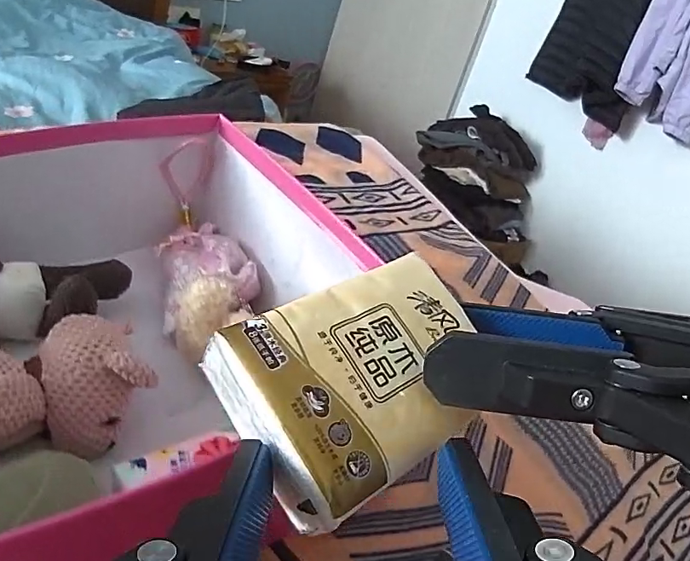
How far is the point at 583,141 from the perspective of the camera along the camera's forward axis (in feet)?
4.847

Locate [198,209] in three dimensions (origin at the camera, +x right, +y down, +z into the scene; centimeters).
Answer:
(-10.7, -5.3, 37.2)

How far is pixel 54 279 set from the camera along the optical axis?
0.276 meters

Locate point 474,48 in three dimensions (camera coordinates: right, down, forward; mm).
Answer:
(463, -851, 1741)

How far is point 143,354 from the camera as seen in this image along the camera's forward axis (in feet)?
0.962

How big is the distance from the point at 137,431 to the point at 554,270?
5.208 ft

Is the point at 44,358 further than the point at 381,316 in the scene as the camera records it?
Yes

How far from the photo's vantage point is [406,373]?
0.134 metres

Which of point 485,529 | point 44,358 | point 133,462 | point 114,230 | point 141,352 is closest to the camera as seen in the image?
point 485,529

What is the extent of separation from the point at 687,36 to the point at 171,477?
4.850 ft

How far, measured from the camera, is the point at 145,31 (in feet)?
4.650

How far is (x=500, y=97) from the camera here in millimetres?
1699

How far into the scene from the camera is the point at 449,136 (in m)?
1.586

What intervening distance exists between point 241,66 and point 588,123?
4.232 ft

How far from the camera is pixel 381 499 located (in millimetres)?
262

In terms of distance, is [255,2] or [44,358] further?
[255,2]

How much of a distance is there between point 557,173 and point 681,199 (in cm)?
42.7

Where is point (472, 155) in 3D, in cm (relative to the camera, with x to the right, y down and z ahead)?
(39.0, -38.9, 156.2)

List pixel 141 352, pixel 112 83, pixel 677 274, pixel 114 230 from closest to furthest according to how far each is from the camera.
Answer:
1. pixel 141 352
2. pixel 114 230
3. pixel 112 83
4. pixel 677 274

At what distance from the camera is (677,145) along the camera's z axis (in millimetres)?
1223

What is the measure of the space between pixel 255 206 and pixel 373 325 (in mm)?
206

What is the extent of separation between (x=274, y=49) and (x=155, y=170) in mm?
2178

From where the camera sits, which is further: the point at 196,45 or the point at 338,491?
the point at 196,45
